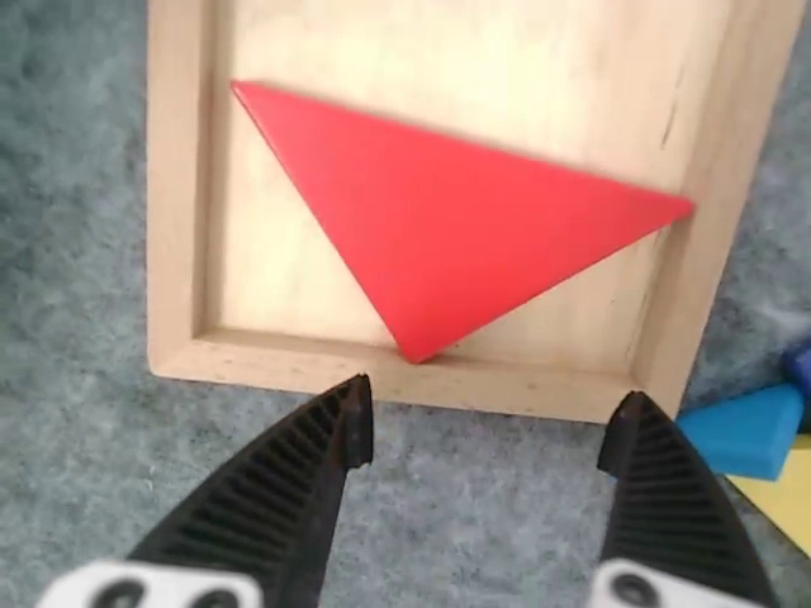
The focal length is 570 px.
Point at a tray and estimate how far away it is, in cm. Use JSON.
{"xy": [178, 190], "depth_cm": 11.8}
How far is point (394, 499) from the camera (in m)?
0.148
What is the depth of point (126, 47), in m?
0.120
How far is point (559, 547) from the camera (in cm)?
15.3
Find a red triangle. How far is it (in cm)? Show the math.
Pixel: (444, 241)
Edge pixels: (406, 357), (464, 141)
Span in the image = √((464 − 406)² + (357 − 141)²) = 224 px
Real span ≈ 4.8 cm
Depth = focal length × real span ÷ span in the image = 570 × 4.8 ÷ 224 = 12.2 cm
